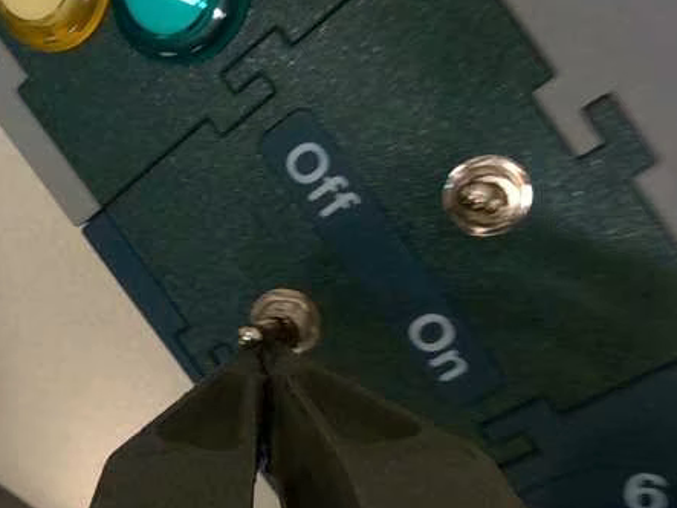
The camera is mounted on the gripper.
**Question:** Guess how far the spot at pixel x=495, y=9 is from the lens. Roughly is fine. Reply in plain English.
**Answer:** I'd estimate 14 cm.

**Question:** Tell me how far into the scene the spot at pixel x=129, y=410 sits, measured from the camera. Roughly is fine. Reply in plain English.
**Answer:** Depth: 27 cm.

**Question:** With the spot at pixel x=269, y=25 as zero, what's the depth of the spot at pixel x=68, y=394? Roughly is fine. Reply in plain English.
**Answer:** 13 cm more distance.

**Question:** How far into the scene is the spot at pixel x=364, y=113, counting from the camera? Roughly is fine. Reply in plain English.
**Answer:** The depth is 15 cm.

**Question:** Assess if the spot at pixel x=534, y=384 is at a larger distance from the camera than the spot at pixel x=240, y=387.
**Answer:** yes

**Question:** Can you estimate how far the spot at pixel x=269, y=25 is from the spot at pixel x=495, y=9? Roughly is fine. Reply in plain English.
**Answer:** 5 cm

